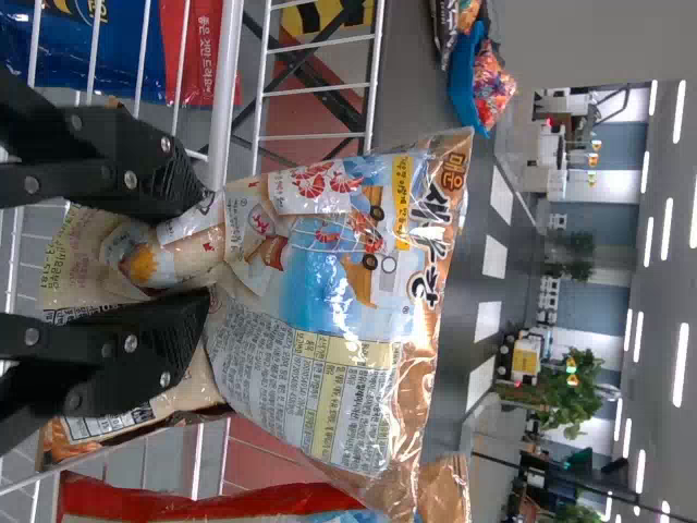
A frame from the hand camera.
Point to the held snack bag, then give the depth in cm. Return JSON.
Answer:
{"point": [327, 263], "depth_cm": 15.4}
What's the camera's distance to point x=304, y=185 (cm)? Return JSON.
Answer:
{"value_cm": 16.2}
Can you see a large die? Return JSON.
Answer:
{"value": false}
